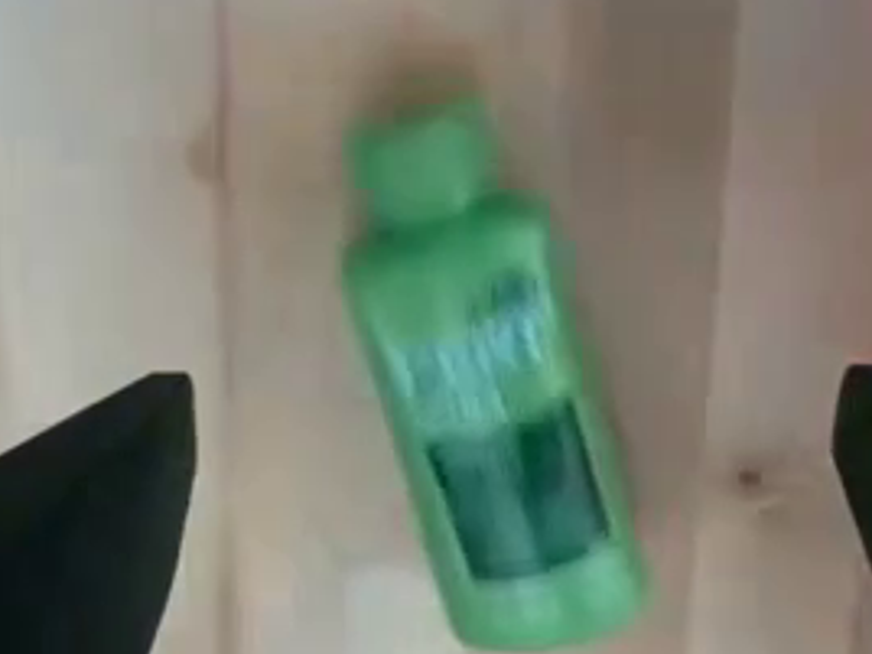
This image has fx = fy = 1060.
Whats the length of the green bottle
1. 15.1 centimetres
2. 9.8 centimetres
2.
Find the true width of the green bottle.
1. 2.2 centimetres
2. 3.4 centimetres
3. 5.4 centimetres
2.
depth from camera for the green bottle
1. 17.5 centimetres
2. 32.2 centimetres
1.
